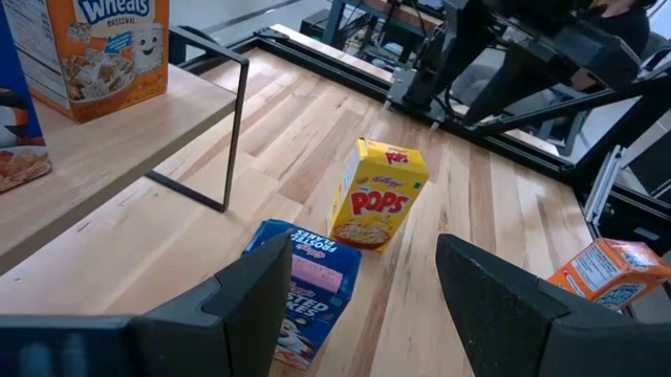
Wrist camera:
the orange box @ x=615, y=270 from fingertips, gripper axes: Right: 26 centimetres, down: 13 centimetres, forward: 18 centimetres
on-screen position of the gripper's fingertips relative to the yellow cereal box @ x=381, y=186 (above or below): Below
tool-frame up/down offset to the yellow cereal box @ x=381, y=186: Down: 6 centimetres
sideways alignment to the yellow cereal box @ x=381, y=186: Right: 3 centimetres
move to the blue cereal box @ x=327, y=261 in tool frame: Left: 2 centimetres, down: 6 centimetres, forward: 9 centimetres
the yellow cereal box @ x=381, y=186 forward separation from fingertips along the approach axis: 23 centimetres
